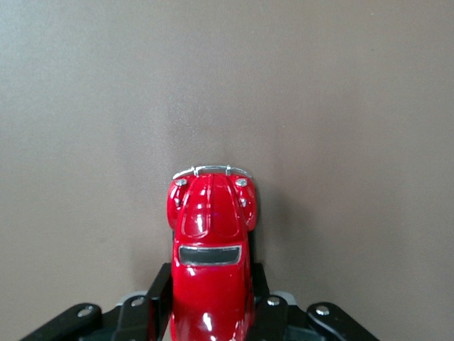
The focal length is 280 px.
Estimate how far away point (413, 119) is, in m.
0.153
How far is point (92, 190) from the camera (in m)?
0.162
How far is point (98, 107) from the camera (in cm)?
16.0
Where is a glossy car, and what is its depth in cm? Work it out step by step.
Pixel: (211, 204)
Edges: (173, 253), (248, 253)
Size in pixels = 248 − 173 = 75 px
Real size ≈ 3.6 cm
Distance = focal length × real size ÷ size in pixels = 280 × 3.6 ÷ 75 = 13.4 cm
